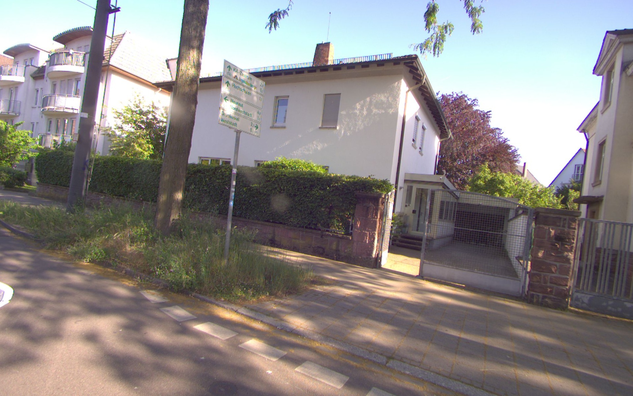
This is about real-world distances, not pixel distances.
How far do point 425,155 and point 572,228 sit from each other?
12.5 metres

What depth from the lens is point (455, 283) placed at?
7.24m

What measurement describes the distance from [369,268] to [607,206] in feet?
38.5

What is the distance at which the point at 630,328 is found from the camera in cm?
537

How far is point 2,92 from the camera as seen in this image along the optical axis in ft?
96.8

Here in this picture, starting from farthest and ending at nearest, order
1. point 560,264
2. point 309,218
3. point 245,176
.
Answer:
point 245,176 > point 309,218 > point 560,264

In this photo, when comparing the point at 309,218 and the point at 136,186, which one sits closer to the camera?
the point at 309,218

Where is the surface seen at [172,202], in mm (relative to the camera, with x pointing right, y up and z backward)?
(-2891, 84, -6478)

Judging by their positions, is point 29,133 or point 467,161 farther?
point 467,161

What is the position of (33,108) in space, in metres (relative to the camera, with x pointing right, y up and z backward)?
(-23.92, 8.00, -27.40)

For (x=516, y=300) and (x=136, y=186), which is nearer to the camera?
(x=516, y=300)

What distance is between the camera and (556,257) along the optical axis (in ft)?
20.3

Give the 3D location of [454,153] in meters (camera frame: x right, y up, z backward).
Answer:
(18.36, 6.92, -43.86)

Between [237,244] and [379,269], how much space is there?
3.51 meters

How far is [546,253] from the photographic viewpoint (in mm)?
6259

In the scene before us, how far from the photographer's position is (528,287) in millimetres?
6985

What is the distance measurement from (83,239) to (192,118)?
3.04m

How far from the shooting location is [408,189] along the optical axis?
15208 millimetres

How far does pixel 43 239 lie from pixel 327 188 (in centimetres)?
632

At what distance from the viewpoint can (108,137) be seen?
18.6 metres

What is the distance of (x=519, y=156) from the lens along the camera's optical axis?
4488 centimetres

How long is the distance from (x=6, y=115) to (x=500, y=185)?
142 ft

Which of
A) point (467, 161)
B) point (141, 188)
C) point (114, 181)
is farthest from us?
point (467, 161)
